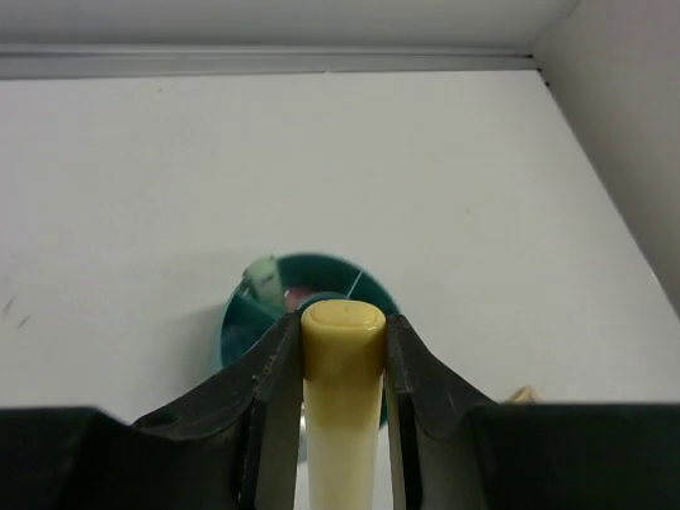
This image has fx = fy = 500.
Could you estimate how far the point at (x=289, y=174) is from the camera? Around 53.2 cm.
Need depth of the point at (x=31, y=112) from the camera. The depth is 46.0 cm.
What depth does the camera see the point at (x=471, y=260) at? 57.1 cm from the camera.
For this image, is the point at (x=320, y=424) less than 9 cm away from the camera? No
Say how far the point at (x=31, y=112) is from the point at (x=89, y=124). I'd say 4.7 cm.
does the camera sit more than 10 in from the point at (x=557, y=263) Yes
